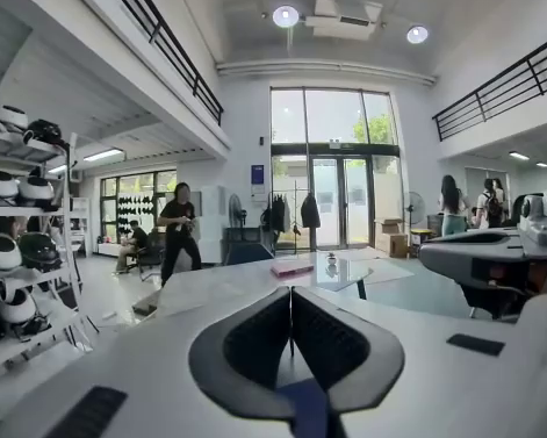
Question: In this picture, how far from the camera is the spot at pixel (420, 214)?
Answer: 3.61 metres

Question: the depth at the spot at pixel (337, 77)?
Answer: 3.67 metres

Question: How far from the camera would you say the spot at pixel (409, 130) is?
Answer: 3.62 metres

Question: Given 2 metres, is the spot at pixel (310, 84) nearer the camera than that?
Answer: no

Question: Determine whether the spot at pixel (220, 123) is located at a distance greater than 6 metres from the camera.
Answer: no

